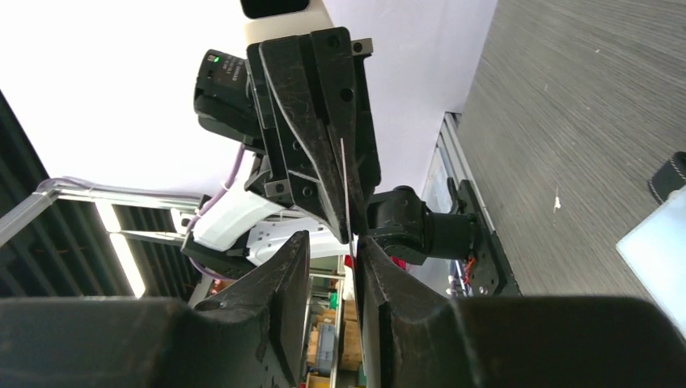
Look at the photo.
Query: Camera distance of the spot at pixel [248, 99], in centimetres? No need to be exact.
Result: Looks like 27 centimetres.
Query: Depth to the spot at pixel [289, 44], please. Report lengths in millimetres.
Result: That's 191 millimetres.
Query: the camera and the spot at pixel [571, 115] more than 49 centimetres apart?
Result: No.
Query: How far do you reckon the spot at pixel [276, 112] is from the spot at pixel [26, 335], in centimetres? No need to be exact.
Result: About 18 centimetres, straight-line.
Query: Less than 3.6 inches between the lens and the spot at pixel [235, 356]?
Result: Yes.
